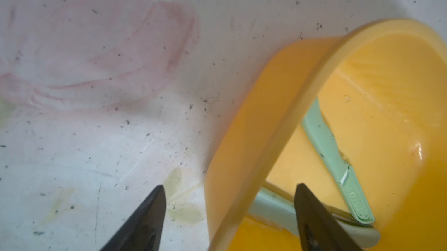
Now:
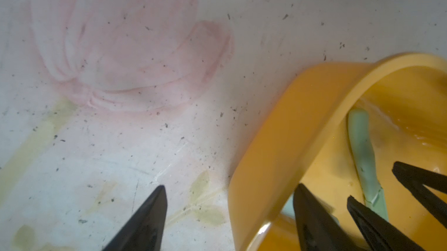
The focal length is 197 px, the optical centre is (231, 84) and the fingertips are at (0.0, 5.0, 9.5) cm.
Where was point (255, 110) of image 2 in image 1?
[228, 99]
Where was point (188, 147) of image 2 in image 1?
[155, 143]
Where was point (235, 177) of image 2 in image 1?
[210, 171]
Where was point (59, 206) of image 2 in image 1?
[7, 219]
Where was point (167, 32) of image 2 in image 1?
[119, 15]
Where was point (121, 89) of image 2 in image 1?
[69, 83]
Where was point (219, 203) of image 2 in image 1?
[194, 201]
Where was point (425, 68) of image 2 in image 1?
[404, 36]
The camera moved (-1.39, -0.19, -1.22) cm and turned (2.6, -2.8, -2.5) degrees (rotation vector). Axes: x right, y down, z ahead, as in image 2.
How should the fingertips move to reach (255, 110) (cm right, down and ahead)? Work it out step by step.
Match in image 1: (228, 99)
Lens distortion: small
Corrected for the turn = (228, 99) rotated by (-2.6, 2.8, 2.5) degrees = (237, 108)
Parallax in x = 237 - 255 = -18 px
Pixels from centre = 237 - 231 = 6 px
Depth = (focal length · move right - pixels from centre · move ahead) / parallax = (197 · (-1.39) - 6 · (-1.22)) / (-18) = (-273.83 - (-7.32)) / (-18) = -266.51 / (-18) = 14.8 cm
Right of the camera ≈ 1.8 cm
Down from the camera ≈ 1.8 cm
From the fingertips = (right, down, depth) - fingertips = (1.8, 1.8, 14.8) - (0.0, 5.0, 9.5) = (1.8, -3.2, 5.3) cm
If I closed now, would that point be between the fingertips? no
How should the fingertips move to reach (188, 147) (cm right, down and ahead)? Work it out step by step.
Match in image 1: (155, 143)
Lens distortion: small
Corrected for the turn = (155, 143) rotated by (-2.6, 2.8, 2.5) degrees = (162, 149)
Parallax in x = 162 - 188 = -26 px
Pixels from centre = 162 - 231 = -69 px
Depth = (focal length · move right - pixels from centre · move ahead) / parallax = (197 · (-1.39) - (-69) · (-1.22)) / (-26) = (-273.83 - 84.18) / (-26) = -358.01 / (-26) = 13.8 cm
Right of the camera ≈ -3.0 cm
Down from the camera ≈ 4.1 cm
From the fingertips = (right, down, depth) - fingertips = (-3.0, 4.1, 13.8) - (0.0, 5.0, 9.5) = (-3.0, -0.9, 4.3) cm
If I closed now, would that point be between the fingertips? no
